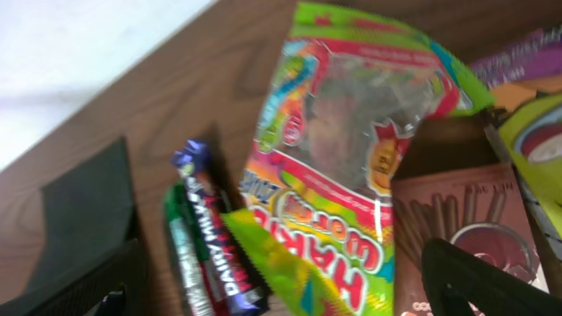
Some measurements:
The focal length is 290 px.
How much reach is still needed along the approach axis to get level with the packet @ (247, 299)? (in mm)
68 millimetres.
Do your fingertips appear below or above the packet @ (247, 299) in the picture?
Above.
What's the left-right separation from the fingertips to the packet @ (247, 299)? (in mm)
22 millimetres left.
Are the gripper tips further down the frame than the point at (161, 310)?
No.
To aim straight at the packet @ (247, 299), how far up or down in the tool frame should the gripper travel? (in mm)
103 millimetres down.
